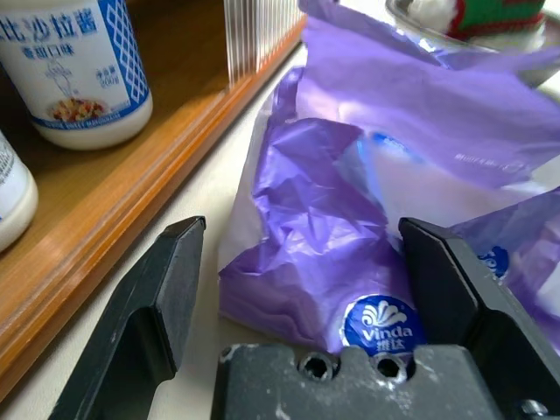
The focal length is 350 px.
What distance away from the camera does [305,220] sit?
0.108 m

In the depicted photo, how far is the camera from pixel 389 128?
130 millimetres

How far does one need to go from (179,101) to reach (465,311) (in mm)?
191

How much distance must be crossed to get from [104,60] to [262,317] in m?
0.135

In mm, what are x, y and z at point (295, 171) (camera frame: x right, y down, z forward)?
(5, -14, 122)

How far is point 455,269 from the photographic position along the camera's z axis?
0.262 feet

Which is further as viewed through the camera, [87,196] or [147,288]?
[87,196]

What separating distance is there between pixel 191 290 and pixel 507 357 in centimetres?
7.2

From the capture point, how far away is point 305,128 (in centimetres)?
12.9

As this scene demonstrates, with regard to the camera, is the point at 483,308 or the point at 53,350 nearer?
the point at 483,308

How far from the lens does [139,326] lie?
6.8cm

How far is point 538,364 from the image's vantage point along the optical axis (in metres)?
0.062

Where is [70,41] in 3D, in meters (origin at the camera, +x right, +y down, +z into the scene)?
(-0.088, -0.072, 0.144)

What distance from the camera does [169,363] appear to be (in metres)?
0.075

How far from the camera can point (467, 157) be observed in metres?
0.123

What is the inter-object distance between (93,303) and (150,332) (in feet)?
0.284

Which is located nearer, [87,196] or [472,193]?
[472,193]
